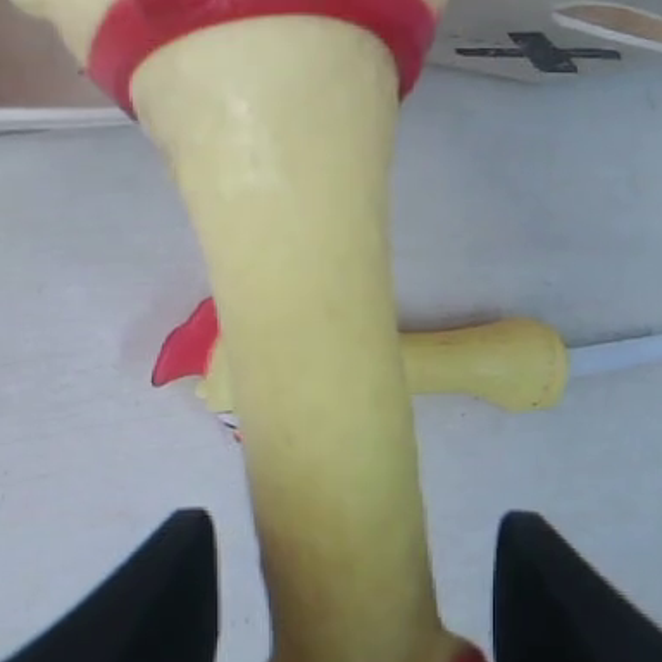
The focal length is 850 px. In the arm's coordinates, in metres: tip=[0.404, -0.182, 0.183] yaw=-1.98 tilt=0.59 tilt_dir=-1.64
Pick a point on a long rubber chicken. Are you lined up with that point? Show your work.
Long rubber chicken: at (268, 80)
Where the gripper would land: (41, 355)
Offset right in the image ≈ -0.023 m, after correcting for the viewing angle (in raw pixels, the point is right of the landing spot)
Offset up in the image ≈ 0.063 m
Image right, in the arm's axes = (cos(yaw), sin(yaw)) = (cos(-1.98), sin(-1.98)) = (-0.398, -0.917)
Image up, in the arm's axes = (-sin(yaw), cos(yaw)) = (0.917, -0.398)
Move = offset right × image right + offset up × image up = -0.023 × (-0.398, -0.917) + 0.063 × (0.917, -0.398) = (0.067, -0.004) m
Target = tip + move = (0.404, -0.182) + (0.067, -0.004) = (0.471, -0.186) m
Distance to move = √(0.067² + (-0.004)²) = 0.067 m
Lined up (within 0.02 m)? 0.067 ≥ 0.02, so no
